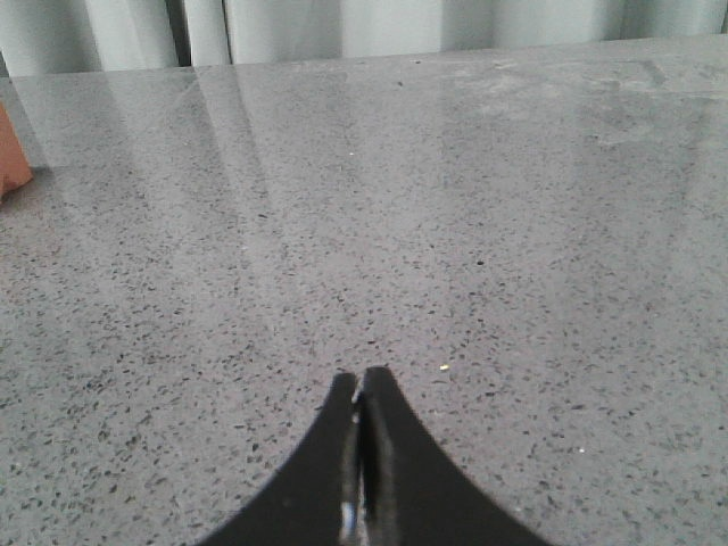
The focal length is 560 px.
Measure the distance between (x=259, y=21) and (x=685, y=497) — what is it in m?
0.584

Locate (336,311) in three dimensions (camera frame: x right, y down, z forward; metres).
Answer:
(-0.010, 0.022, 0.240)

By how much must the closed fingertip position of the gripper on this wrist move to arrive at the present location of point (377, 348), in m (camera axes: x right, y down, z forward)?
(0.004, 0.003, 0.102)

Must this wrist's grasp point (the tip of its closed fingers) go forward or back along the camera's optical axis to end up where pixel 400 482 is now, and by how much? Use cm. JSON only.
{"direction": "back", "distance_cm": 4.3}

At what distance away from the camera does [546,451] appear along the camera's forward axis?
0.174 meters

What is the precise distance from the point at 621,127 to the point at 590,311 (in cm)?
21.7

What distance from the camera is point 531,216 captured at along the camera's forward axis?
297mm

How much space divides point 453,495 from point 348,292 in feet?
0.595

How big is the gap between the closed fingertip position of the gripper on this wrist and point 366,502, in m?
0.021

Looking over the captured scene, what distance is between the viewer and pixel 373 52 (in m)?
0.628

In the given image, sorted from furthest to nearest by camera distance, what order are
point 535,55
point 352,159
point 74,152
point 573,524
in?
point 535,55, point 74,152, point 352,159, point 573,524

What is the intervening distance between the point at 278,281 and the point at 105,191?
16.7 cm

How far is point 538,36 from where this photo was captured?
610mm

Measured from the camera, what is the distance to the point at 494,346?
0.705ft

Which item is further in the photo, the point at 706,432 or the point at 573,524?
the point at 706,432

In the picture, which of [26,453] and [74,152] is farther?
[74,152]

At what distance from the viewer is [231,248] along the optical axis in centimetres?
28.9

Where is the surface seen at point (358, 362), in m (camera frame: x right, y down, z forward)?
(-0.001, 0.039, 0.213)

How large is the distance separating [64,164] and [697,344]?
0.400 m

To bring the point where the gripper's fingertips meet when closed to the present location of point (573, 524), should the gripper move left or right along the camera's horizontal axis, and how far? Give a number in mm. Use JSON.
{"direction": "right", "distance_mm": 55}

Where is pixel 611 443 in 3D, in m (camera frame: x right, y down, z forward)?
(0.078, 0.057, 0.175)

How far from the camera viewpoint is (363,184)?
344mm

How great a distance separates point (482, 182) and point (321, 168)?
0.105 meters

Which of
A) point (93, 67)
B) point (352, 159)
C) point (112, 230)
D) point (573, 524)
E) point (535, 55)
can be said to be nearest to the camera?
point (573, 524)

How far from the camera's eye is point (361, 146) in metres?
0.398

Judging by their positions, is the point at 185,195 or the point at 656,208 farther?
the point at 185,195

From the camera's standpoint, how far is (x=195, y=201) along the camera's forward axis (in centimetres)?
33.9
